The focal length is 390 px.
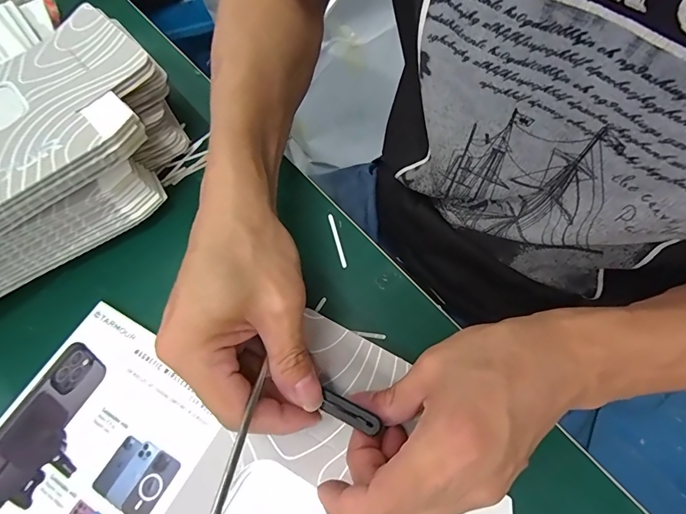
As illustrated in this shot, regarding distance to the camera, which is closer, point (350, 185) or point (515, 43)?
point (515, 43)

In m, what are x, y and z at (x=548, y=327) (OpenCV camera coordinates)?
(0.102, 0.035, 0.187)

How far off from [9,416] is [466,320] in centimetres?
34.5

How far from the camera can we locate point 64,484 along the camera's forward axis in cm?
23.0

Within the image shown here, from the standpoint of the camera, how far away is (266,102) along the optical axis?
0.255 meters

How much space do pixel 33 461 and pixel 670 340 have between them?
0.347 metres

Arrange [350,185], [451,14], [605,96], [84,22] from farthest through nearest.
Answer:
[350,185]
[84,22]
[451,14]
[605,96]

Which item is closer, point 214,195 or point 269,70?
point 214,195

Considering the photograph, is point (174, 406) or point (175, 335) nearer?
point (175, 335)

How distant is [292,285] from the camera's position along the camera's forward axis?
7.87 inches

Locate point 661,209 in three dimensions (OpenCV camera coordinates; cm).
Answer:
(16.3, -2.4, 19.0)

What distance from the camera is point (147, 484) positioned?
226 mm

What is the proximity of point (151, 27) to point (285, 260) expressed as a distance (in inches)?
13.63

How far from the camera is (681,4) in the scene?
13.4cm

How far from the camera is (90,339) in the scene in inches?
10.51

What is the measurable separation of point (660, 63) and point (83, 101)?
32.7 cm

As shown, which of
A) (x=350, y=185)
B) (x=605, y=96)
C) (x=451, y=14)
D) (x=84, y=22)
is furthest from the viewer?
(x=350, y=185)

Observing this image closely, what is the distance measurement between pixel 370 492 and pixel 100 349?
0.198 m

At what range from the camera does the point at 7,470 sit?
9.33 inches

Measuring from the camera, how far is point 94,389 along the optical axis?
0.829ft

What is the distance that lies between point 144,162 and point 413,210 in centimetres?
22.6

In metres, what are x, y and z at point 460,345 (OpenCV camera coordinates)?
(0.059, 0.044, 0.193)

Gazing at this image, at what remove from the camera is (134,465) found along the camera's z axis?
23.0 centimetres
